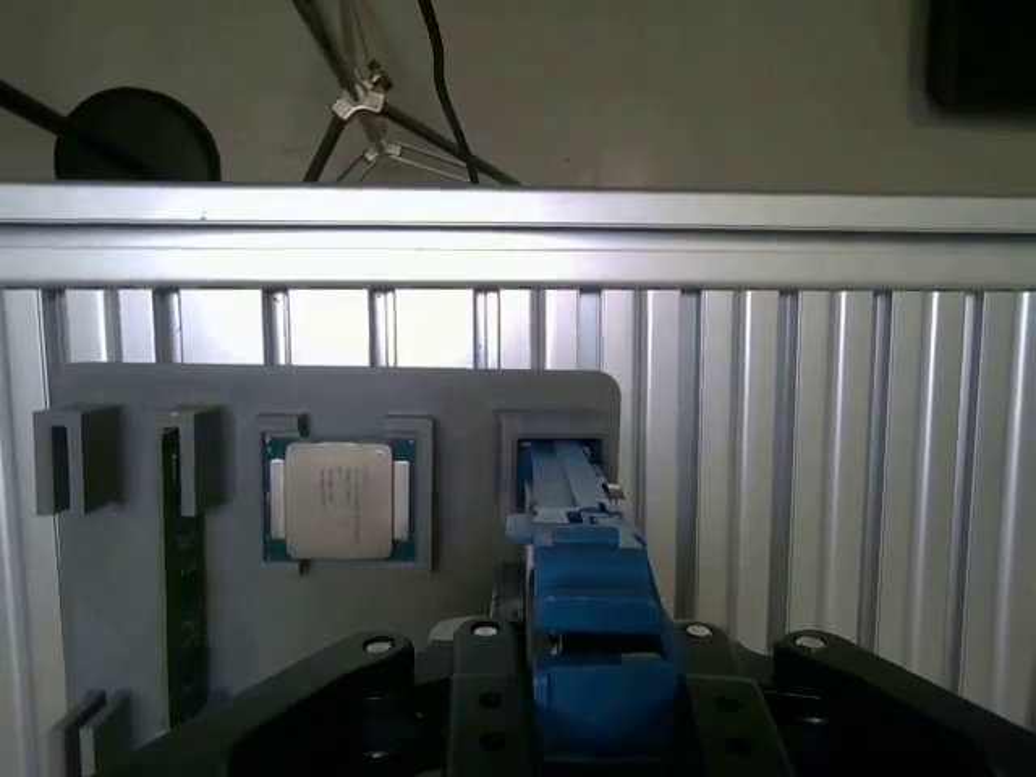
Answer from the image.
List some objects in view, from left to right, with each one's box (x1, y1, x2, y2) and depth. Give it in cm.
1. black round base: [53, 87, 220, 181], 101.0 cm
2. green RAM module: [160, 427, 209, 728], 22.6 cm
3. metal tripod: [293, 0, 520, 185], 70.5 cm

